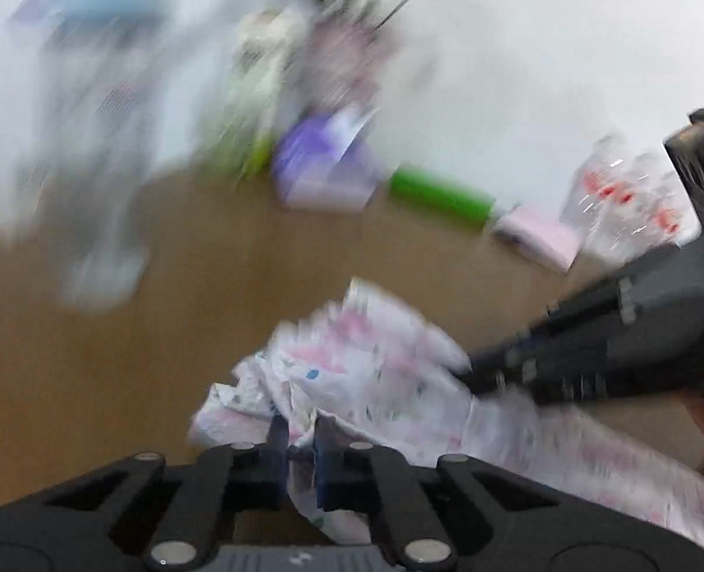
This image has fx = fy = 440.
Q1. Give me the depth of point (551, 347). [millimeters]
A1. About 158 mm.

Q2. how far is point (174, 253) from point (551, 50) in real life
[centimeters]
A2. About 65.8 cm.

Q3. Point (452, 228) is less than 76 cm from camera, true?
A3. Yes

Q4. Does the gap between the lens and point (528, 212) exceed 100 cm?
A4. No

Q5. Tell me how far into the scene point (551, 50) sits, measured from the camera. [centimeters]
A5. About 58.9 cm from the camera.

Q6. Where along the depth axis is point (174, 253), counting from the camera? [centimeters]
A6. The depth is 32.1 cm.

